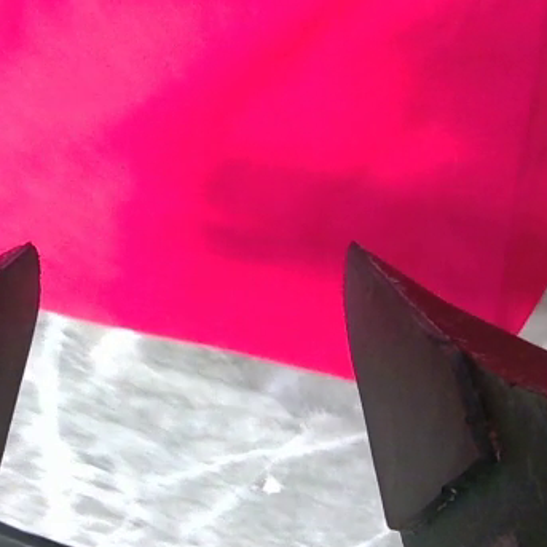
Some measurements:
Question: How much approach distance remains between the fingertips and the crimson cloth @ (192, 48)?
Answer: 6.0cm

